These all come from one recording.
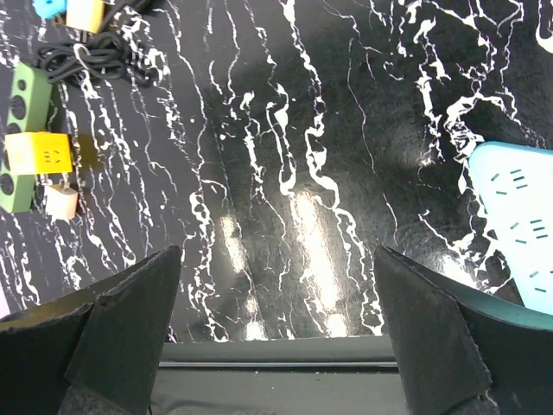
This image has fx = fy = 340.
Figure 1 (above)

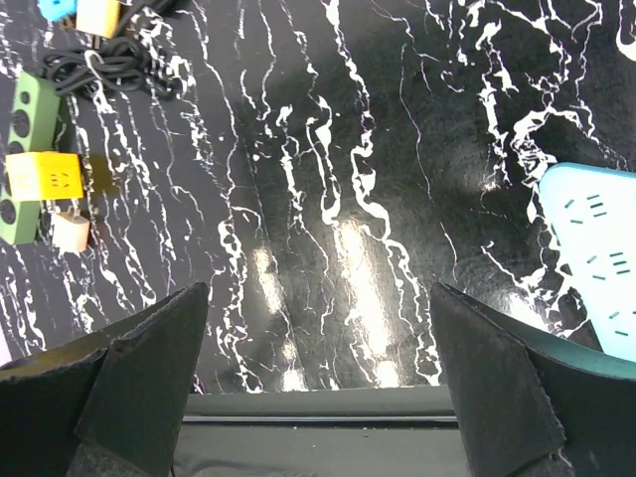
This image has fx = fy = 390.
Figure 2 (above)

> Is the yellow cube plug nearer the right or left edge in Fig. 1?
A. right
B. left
B. left
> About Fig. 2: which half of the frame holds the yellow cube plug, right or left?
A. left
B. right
A. left
